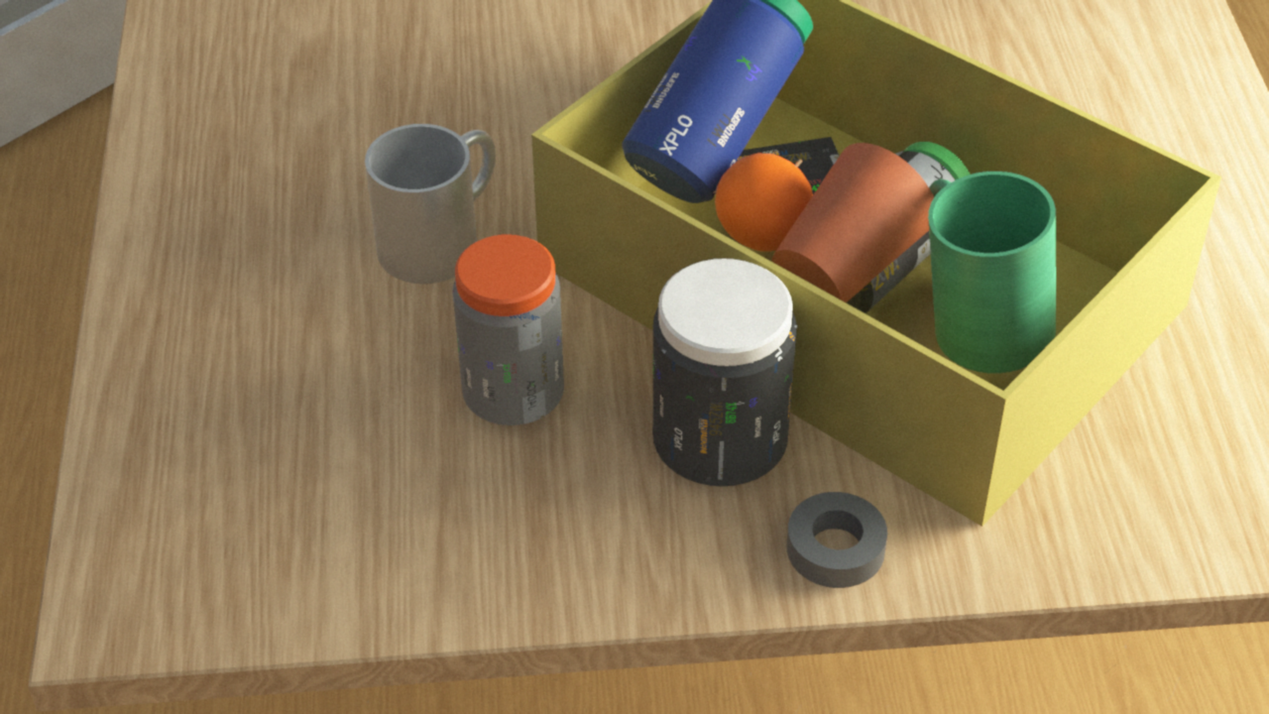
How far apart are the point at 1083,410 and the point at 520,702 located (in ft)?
2.541

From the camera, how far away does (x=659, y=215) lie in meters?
1.347

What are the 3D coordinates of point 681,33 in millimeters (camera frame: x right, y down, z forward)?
(34, -232, 1473)

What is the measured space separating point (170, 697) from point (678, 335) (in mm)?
380

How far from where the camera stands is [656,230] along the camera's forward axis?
53.49 inches

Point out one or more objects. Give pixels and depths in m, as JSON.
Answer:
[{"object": "jar", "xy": [716, 94], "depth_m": 1.396}, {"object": "mug", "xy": [992, 290], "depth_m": 1.276}]

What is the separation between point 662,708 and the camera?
194.9cm

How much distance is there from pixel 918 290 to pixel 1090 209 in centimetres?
13.3

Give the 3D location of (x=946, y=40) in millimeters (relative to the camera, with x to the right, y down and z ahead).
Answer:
(251, -255, 1655)

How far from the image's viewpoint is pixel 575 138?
1.428 m

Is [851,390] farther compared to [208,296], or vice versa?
[208,296]

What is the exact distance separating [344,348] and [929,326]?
15.98 inches

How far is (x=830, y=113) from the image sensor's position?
1570 millimetres

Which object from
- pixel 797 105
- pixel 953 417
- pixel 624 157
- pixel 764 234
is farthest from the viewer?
pixel 797 105

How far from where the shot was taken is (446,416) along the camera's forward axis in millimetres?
1376

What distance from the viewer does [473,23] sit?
1.674 meters

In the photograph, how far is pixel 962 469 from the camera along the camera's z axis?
1288mm

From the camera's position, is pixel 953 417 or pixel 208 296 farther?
pixel 208 296
